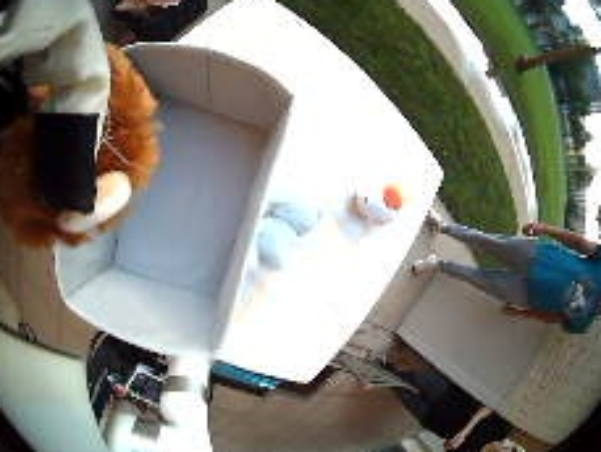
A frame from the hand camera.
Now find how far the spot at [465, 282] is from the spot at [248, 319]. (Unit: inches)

72.3 in

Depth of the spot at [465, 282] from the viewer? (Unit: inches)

54.2 in

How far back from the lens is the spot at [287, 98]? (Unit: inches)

7.6 in

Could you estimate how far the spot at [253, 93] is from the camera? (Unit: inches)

8.0 in

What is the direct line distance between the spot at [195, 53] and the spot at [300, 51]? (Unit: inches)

10.6 in

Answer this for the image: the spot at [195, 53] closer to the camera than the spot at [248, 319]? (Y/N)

Y

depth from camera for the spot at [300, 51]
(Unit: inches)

12.2 in

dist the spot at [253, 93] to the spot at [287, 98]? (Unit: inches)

1.9 in

